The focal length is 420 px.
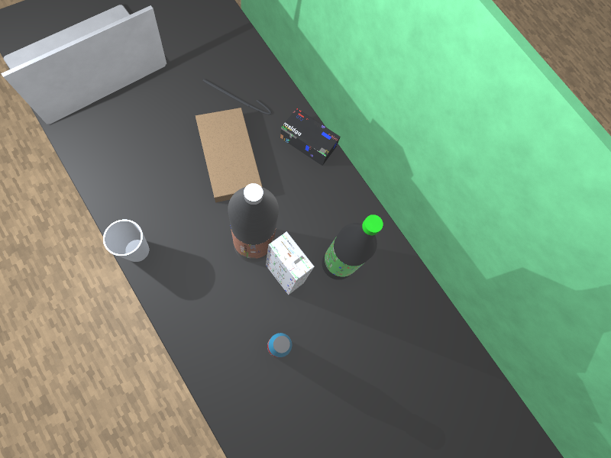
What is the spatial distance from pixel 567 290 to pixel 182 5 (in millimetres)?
1150

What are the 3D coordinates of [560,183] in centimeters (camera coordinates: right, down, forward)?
(44.7, -8.0, 73.9)

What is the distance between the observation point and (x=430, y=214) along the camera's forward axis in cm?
115.9

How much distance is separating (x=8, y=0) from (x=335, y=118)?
5.302 feet

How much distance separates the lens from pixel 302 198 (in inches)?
39.38

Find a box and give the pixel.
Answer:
(309, 137)

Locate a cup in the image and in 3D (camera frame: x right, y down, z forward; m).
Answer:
(126,240), at (-0.383, 0.025, 0.904)

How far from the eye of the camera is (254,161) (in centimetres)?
97.8

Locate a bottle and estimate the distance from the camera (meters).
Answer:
[253, 221], 0.701 meters

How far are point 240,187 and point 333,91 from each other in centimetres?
50.4

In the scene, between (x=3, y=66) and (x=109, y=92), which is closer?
(x=109, y=92)

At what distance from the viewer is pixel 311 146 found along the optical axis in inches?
38.76

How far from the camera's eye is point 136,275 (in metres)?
0.90

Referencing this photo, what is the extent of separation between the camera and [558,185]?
745 millimetres

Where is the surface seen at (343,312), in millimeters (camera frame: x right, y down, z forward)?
(83, 185, 932)

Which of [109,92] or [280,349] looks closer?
[280,349]

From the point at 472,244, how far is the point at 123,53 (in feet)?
3.06

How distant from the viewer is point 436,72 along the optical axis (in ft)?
2.82

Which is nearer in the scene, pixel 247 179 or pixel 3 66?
pixel 247 179

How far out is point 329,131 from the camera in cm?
100.1
